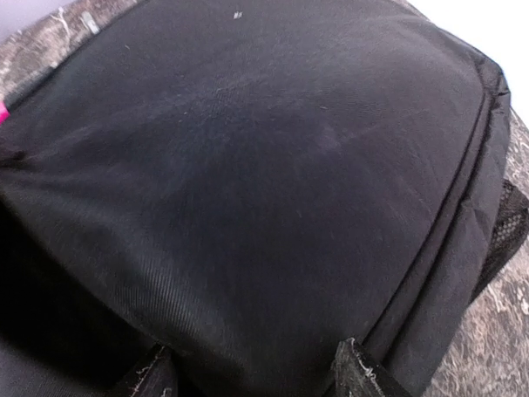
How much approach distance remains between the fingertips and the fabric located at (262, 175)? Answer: roughly 0.077 meters
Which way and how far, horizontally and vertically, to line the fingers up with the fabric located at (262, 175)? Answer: 0.003 meters right, 0.037 meters up
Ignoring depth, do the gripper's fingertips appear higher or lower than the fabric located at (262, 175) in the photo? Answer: lower
